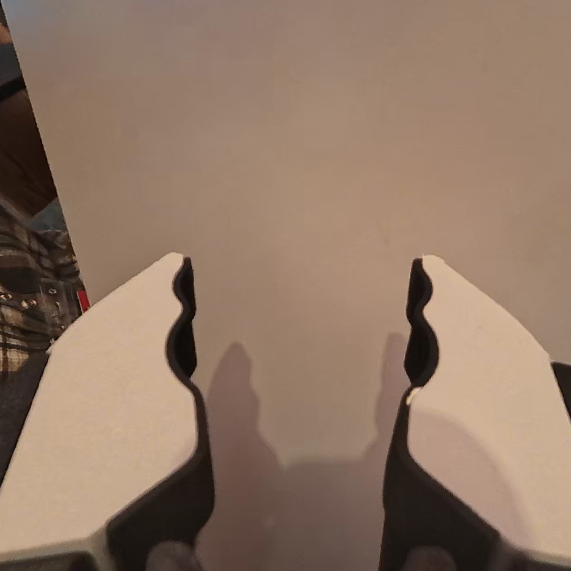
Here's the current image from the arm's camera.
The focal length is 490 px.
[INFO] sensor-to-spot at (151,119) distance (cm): 32.9
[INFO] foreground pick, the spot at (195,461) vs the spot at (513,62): spot at (195,461)
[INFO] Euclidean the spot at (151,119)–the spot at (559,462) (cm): 31.9
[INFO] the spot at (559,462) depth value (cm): 7.0
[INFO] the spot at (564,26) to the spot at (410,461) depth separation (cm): 19.6
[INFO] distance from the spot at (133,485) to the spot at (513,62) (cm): 28.6
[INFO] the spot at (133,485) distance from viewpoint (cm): 6.8
